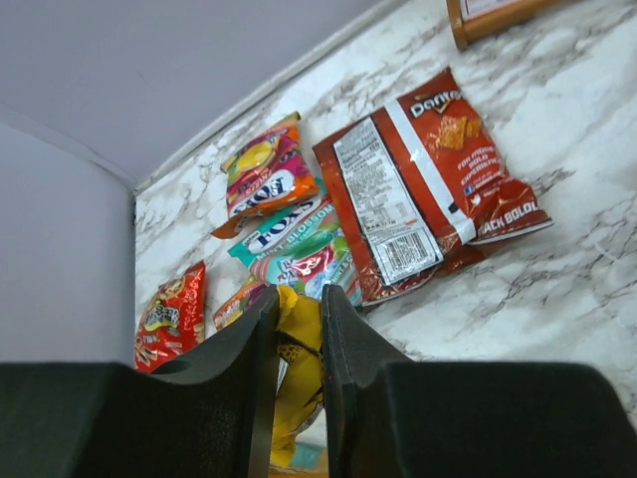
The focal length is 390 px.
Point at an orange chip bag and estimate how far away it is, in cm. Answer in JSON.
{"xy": [271, 178], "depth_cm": 44.3}
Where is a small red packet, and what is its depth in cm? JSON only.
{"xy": [171, 324], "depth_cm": 45.4}
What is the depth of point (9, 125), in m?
0.55
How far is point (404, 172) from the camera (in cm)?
38.4
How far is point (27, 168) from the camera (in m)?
0.55
